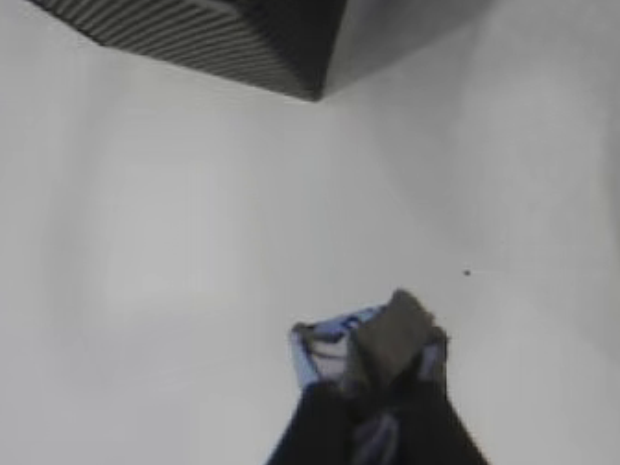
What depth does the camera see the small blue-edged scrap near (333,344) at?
12.6 cm
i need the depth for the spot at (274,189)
26.9 cm
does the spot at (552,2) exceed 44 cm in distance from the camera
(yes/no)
no
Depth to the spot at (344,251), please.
26.5 cm
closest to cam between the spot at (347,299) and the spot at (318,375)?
the spot at (318,375)
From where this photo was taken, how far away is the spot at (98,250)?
27.6 cm
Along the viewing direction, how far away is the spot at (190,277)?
27.2 cm
